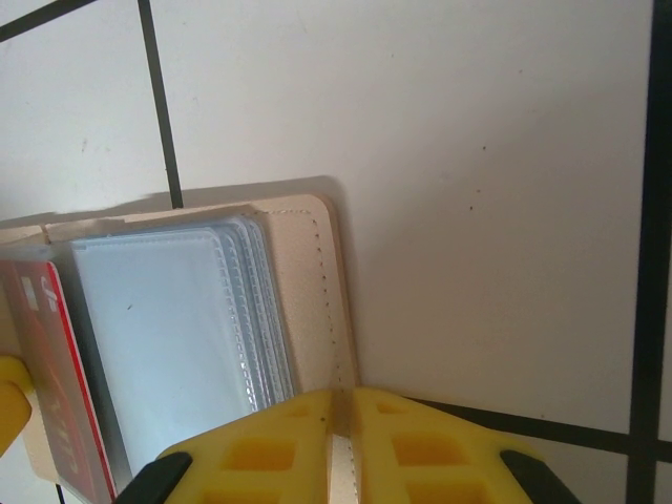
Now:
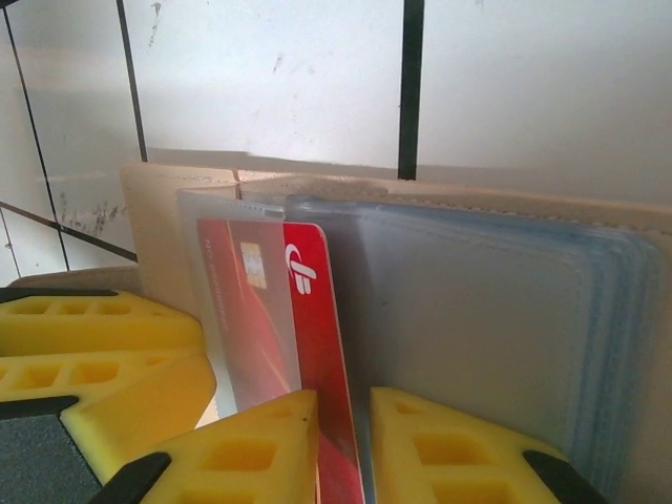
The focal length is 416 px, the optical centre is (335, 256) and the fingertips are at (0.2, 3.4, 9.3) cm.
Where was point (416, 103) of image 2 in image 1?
[175, 166]
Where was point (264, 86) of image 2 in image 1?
[77, 164]
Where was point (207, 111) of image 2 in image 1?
[38, 186]
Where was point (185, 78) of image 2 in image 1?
[18, 161]
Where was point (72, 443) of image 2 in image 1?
out of view
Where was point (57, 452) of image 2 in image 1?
out of view
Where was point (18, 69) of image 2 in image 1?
out of view
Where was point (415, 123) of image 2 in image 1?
[177, 177]
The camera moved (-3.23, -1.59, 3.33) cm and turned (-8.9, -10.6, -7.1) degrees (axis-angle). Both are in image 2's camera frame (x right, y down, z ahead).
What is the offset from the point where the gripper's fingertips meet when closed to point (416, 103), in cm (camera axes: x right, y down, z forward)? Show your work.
Match in image 1: (175, 166)
Lens distortion: small
Without the rotation = (175, 166) rotated by (8.9, 10.6, 7.1) degrees = (269, 87)
Disparity in x = 269 − 416 = -147 px
Pixels from centre = 269 − 335 = -66 px
Depth = (focal length × move right − pixels from centre × move ahead) ÷ disparity = (416 × (-3.23) − (-66) × 3.33) ÷ (-147) = (-1343.68 − (-219.78)) ÷ (-147) = -1123.9 ÷ (-147) = 7.6 cm
Right of the camera = (x − centre x) × depth ÷ focal length = (416 − 335) × 7.6 ÷ 416 = 1.5 cm
Down from the camera = (y − centre y) × depth ÷ focal length = (103 − 256) × 7.6 ÷ 416 = -2.8 cm
From the fingertips = (right, down, depth) − fingertips = (1.5, -2.8, 7.6) − (0.2, 3.4, 9.3) = (1.3, -6.2, -1.7) cm
Between the fingers? no
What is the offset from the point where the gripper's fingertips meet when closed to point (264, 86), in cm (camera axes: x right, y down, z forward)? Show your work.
Match in image 1: (77, 164)
Lens distortion: small
Without the rotation = (77, 164) rotated by (8.9, 10.6, 7.1) degrees = (180, 79)
Disparity in x = 180 − 264 = -84 px
Pixels from centre = 180 − 335 = -155 px
Depth = (focal length × move right − pixels from centre × move ahead) ÷ disparity = (416 × (-3.23) − (-155) × 3.33) ÷ (-84) = (-1343.68 − (-516.15)) ÷ (-84) = -827.53 ÷ (-84) = 9.9 cm
Right of the camera = (x − centre x) × depth ÷ focal length = (264 − 335) × 9.9 ÷ 416 = -1.7 cm
Down from the camera = (y − centre y) × depth ÷ focal length = (86 − 256) × 9.9 ÷ 416 = -4.0 cm
From the fingertips = (right, down, depth) − fingertips = (-1.7, -4.0, 9.9) − (0.2, 3.4, 9.3) = (-1.9, -7.4, 0.6) cm
Between the fingers? no
